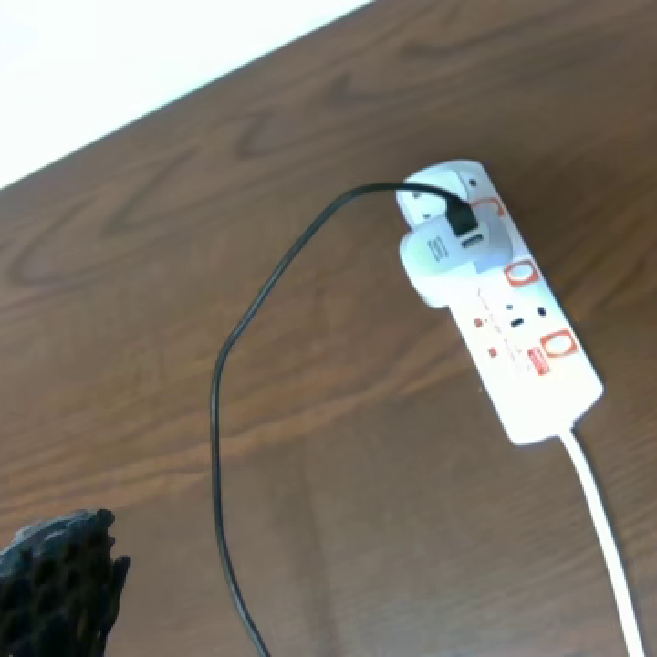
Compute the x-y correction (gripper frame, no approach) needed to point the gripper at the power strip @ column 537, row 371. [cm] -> Go 9.5 cm to the right and 10.9 cm down.
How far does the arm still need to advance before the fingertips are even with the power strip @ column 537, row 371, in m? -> I'd say 0.255 m.
